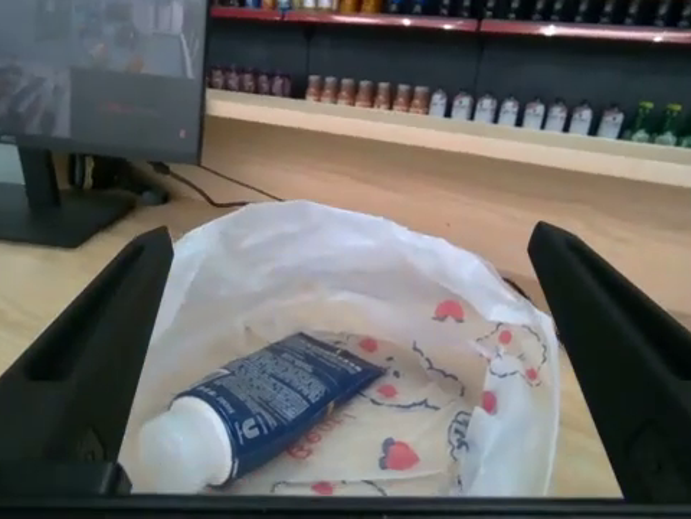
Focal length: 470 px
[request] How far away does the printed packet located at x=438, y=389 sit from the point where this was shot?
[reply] About 38.0 centimetres.
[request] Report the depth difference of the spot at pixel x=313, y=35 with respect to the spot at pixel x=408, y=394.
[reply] About 140.0 centimetres.
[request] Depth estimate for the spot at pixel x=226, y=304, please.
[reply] About 32.4 centimetres.
